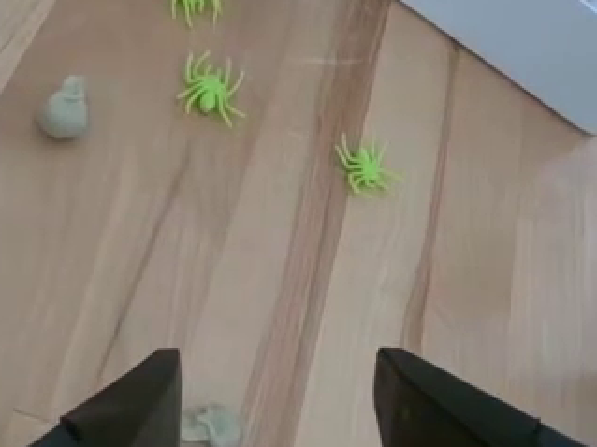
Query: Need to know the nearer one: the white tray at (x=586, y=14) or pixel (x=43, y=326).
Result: Pixel (x=43, y=326).
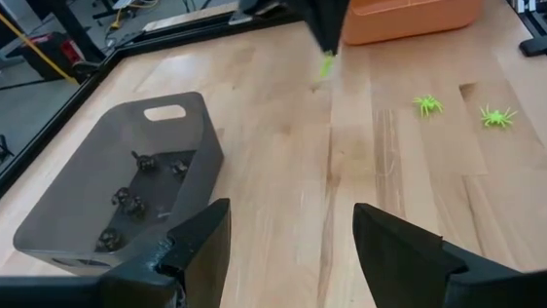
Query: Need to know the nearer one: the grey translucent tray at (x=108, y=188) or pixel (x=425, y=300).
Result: Pixel (x=425, y=300).
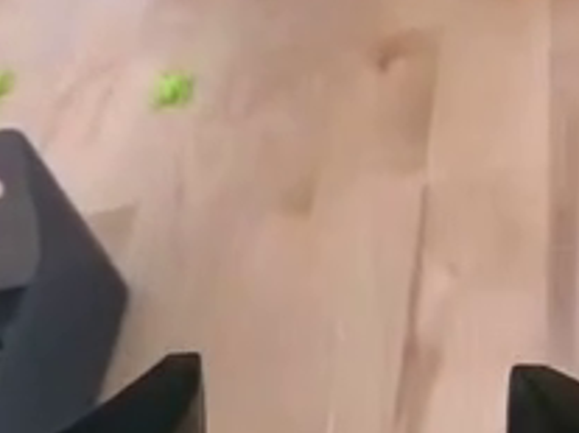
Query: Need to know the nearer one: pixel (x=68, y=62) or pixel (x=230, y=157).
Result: Pixel (x=230, y=157).
